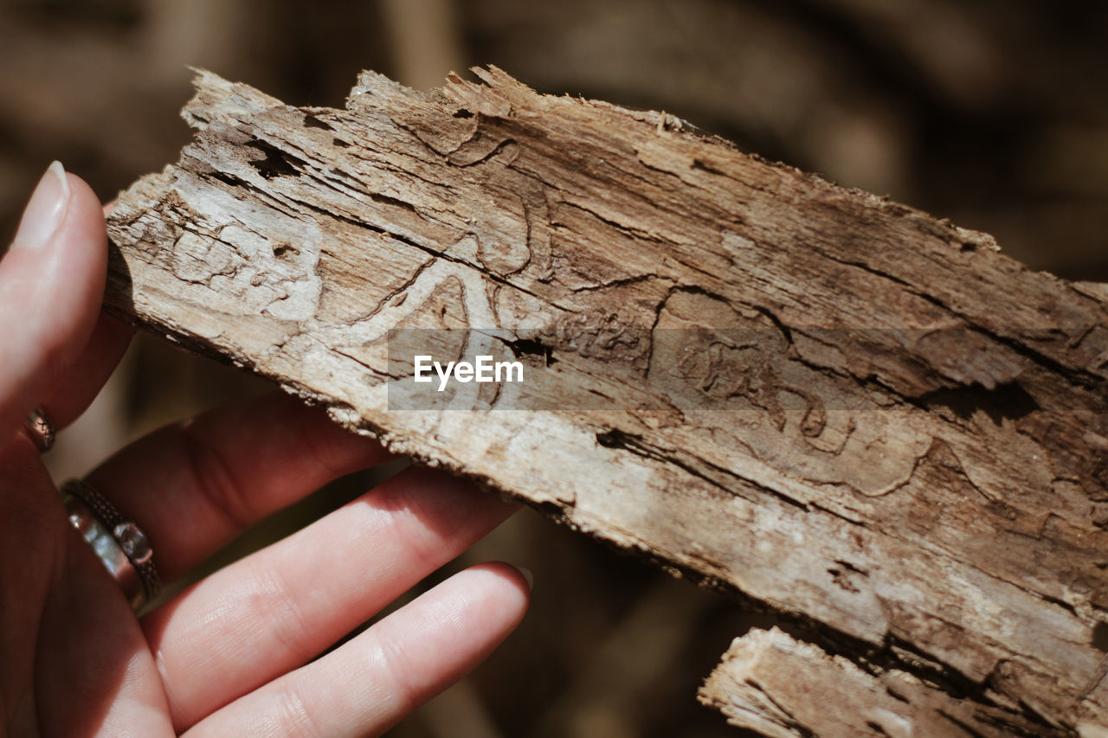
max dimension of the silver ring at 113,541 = 2.0 cm.
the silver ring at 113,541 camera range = 10.4 cm.
